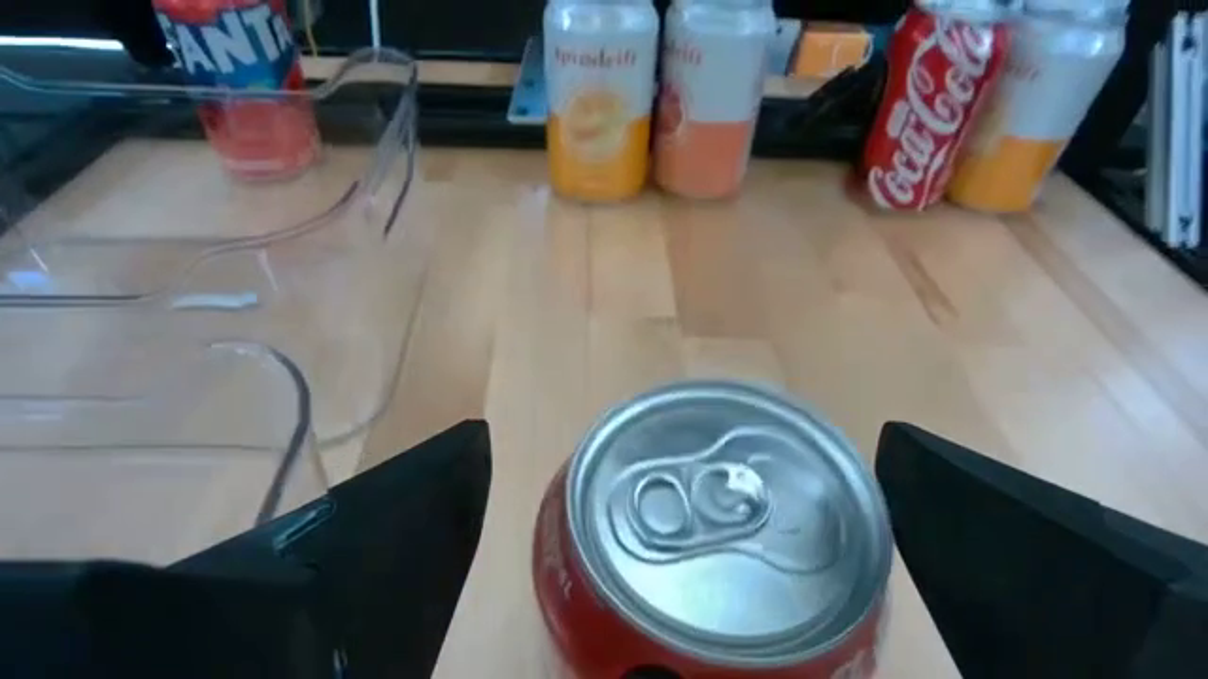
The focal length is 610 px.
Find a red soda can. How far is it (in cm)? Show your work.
Position in the image: (950, 38)
Edge pixels: (886, 90), (975, 112)
Apparent span = √((975 - 886)² + (112 - 90)²) = 92 px
Actual span ≈ 5.4 cm
Depth = focal length · actual span / apparent span = 610 · 5.4 / 92 = 35.8 cm
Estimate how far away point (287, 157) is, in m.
0.400
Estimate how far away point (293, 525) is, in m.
0.068
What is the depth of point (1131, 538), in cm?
6.4
